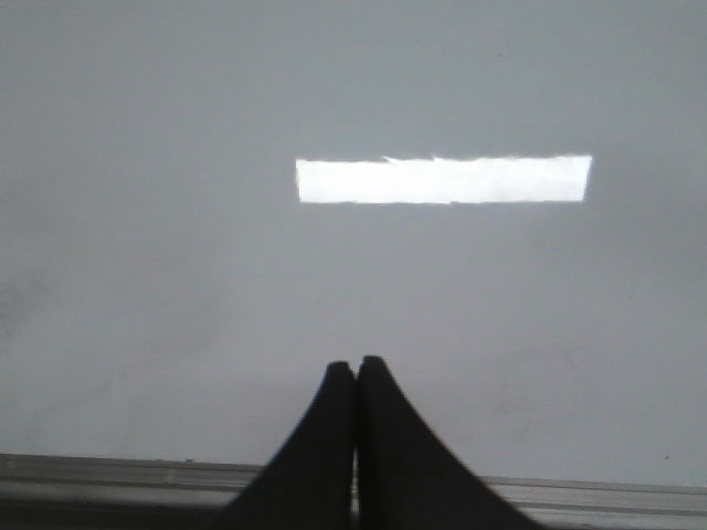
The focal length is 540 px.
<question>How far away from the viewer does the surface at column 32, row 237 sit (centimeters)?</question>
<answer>28.7 cm</answer>
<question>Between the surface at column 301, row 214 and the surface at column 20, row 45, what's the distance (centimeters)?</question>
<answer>20.3 cm</answer>
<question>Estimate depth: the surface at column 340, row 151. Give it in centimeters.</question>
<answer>28.9 cm</answer>
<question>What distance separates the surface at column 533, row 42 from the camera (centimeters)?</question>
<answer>30.2 cm</answer>
